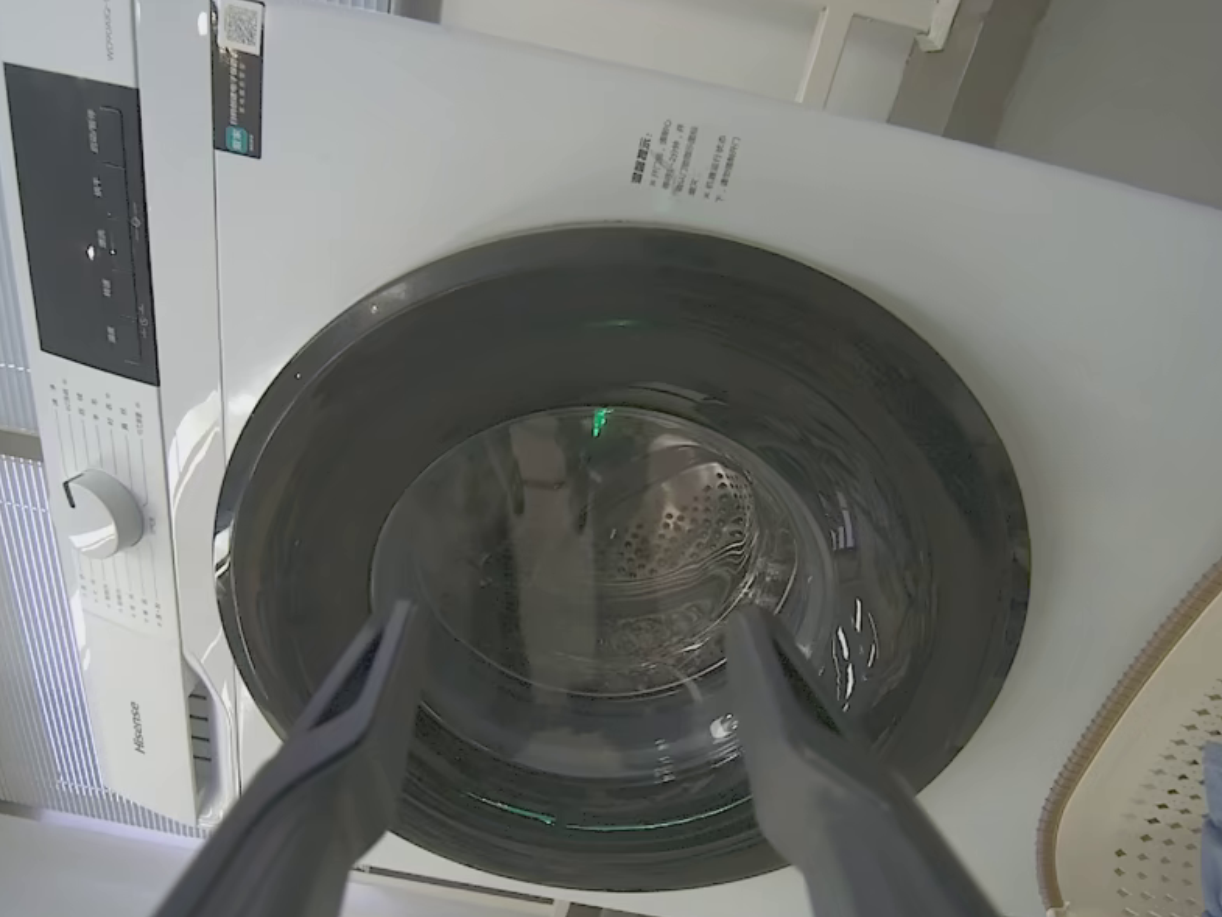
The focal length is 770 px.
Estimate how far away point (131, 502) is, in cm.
44.4
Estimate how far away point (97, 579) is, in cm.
47.6
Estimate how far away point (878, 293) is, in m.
0.355
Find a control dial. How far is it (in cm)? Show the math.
Position in the image: (97, 514)
Edge pixels: (76, 475), (115, 552)
Apparent size = √((115 − 76)² + (552 − 475)²) = 86 px
Actual size ≈ 4.9 cm
Depth = focal length × actual size ÷ apparent size = 770 × 4.9 ÷ 86 = 43.9 cm
